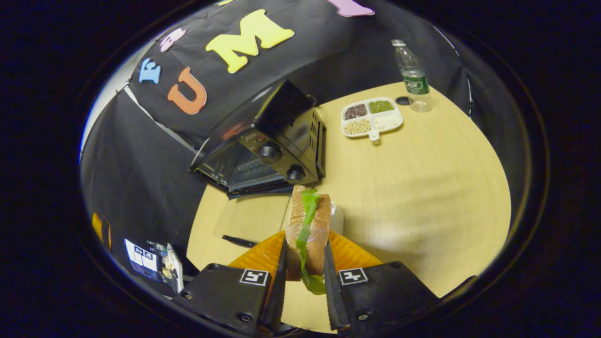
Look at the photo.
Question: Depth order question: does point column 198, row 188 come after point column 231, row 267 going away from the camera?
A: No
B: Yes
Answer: B

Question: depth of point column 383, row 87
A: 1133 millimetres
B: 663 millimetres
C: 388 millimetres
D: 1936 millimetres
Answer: C

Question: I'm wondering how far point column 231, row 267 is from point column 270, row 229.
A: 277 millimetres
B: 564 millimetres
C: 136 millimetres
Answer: A

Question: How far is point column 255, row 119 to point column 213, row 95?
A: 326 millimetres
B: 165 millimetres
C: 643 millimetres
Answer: C

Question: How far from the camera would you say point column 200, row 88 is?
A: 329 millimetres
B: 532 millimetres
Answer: B

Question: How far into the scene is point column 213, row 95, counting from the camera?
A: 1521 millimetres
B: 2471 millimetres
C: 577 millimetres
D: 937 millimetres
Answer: C

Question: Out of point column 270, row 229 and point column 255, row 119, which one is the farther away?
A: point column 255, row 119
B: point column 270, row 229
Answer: B

